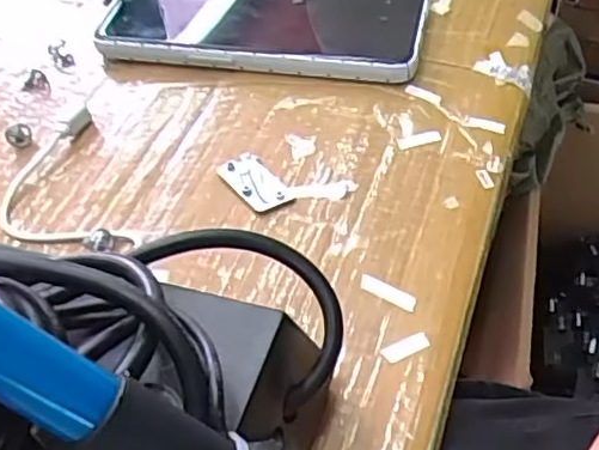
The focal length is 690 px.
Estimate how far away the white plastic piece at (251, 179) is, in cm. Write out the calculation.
Endpoints: (231, 159), (279, 207)
True size ≈ 2.9 cm
Size in the image = √((279 - 231)² + (207 - 159)²) = 68 px
Distance from the camera = focal length · true size / size in the image = 690 · 2.9 / 68 = 29.4 cm
